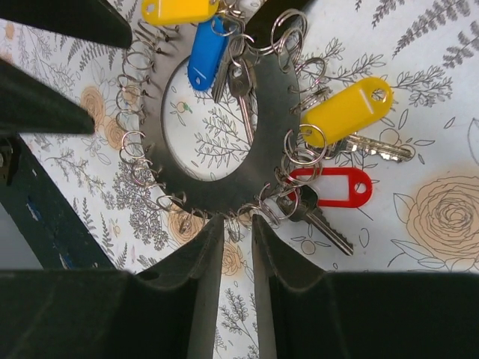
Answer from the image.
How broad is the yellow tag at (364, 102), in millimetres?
Close to 22 mm.

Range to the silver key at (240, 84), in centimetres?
Its depth is about 18.0 cm.

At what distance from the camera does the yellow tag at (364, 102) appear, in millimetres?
The depth is 145 mm.

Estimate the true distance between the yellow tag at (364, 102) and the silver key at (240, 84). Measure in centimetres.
Approximately 7.4 cm.

